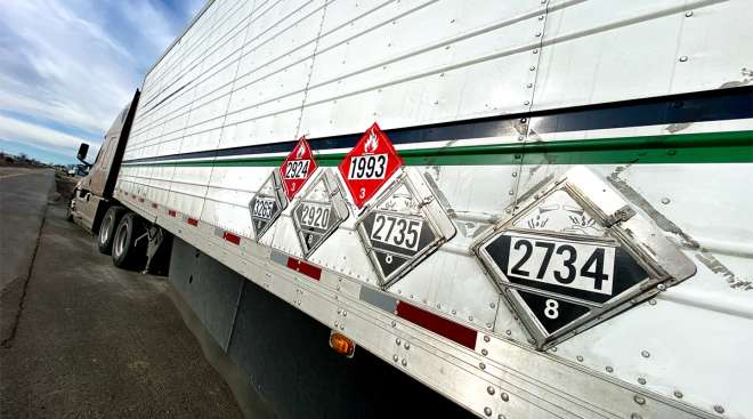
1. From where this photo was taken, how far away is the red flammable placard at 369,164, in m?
1.997 metres
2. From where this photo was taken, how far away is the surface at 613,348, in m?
1.185 metres
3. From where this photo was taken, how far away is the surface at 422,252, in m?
1.629 metres
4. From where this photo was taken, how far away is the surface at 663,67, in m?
1.251 metres
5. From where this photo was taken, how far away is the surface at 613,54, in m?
1.346 metres
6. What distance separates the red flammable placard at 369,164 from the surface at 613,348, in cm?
119.7 centimetres
